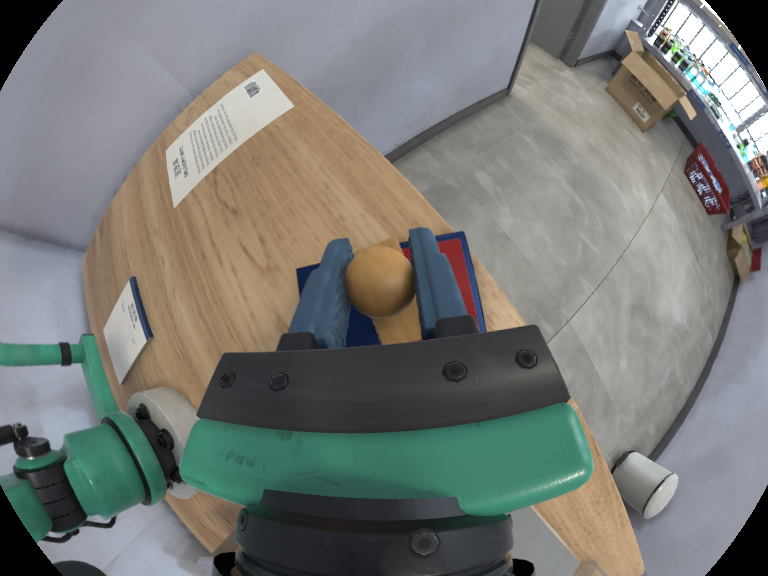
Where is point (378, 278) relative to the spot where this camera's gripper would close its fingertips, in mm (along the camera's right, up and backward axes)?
(-1, -15, 32)

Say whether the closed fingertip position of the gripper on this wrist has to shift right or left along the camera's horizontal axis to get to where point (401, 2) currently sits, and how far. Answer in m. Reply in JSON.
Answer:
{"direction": "right", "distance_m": 0.043}

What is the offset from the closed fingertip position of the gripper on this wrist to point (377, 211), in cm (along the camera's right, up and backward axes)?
(-0.5, 5.1, -10.6)

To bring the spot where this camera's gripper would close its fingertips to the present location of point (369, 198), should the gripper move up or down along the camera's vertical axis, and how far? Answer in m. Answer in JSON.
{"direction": "up", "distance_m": 0.064}

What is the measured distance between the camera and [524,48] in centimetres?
68.6

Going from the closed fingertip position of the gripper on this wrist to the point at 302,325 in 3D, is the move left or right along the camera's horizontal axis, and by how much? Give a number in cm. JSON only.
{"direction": "left", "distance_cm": 2.2}

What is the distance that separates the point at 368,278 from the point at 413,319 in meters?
0.061

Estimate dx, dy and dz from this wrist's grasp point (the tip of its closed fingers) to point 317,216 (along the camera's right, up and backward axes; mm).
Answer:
(-61, 49, -112)

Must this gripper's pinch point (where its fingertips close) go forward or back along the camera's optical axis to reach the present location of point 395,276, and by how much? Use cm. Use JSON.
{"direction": "back", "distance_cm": 3.1}

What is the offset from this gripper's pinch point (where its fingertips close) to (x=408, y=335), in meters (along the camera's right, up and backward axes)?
(0.015, -0.044, -0.021)

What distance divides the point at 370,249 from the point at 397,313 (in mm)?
26

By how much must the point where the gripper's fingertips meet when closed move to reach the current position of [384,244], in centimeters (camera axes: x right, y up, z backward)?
(0.1, 0.7, -2.8)

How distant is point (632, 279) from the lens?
0.856 m

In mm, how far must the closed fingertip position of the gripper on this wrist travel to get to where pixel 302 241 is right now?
136

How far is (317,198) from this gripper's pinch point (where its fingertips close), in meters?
0.147

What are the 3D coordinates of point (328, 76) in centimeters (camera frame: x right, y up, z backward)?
(-13.8, 52.5, -48.6)

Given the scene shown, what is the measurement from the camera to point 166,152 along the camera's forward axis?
282 mm

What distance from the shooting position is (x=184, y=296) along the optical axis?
0.797 ft

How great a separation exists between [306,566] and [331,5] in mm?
684

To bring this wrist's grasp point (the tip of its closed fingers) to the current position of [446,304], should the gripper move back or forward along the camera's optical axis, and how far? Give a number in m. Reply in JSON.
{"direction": "back", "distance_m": 0.050}
